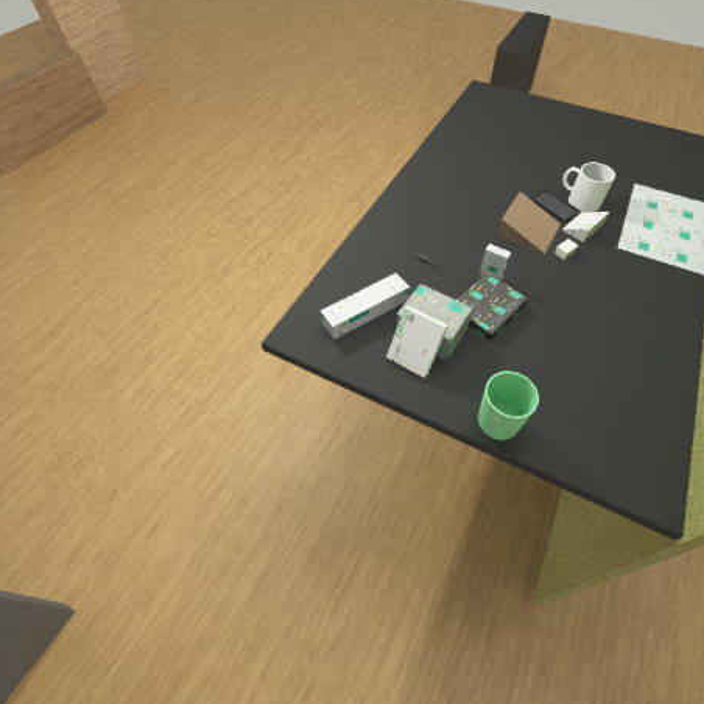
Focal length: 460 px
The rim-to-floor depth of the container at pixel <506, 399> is 10.1 centimeters.
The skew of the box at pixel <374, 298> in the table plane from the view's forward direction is 61°.
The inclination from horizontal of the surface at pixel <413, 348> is 55°.
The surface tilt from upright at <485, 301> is 90°.
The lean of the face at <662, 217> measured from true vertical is 90°.
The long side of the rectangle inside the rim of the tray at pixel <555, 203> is 11.5 centimeters.
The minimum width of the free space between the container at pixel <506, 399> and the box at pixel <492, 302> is 14.3 centimeters.
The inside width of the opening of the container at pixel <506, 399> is 8.5 centimeters.
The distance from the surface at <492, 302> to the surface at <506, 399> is 23.7 centimeters.
